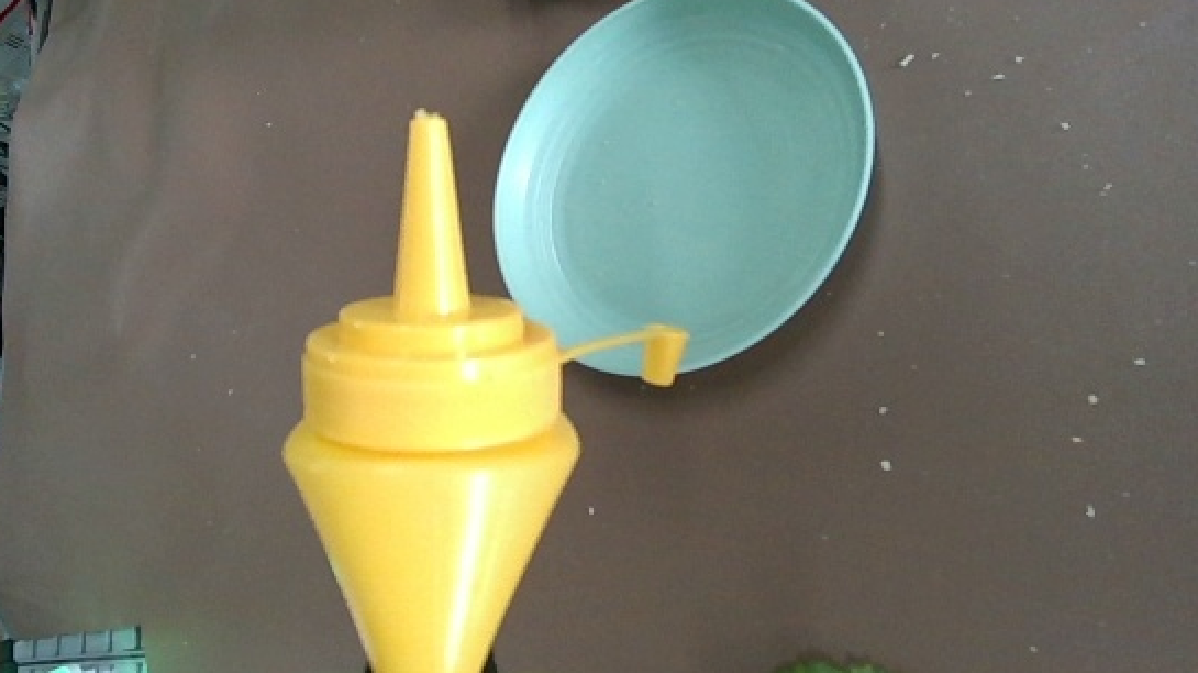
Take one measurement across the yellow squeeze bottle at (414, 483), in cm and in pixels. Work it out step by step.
True size ≈ 3.8 cm
Opposite edges: (286, 443), (544, 524)
Size in pixels = sqrt((544 - 286)^2 + (524 - 443)^2) = 270 px
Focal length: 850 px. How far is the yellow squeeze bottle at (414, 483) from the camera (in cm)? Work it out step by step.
Depth = focal length * true size / size in pixels = 850 * 3.8 / 270 = 12.0 cm
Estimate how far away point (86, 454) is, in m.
0.723
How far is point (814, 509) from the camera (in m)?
0.363
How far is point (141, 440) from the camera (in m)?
0.677
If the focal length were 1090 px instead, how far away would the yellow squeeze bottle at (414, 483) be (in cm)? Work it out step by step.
Depth = focal length * true size / size in pixels = 1090 * 3.8 / 270 = 15.3 cm
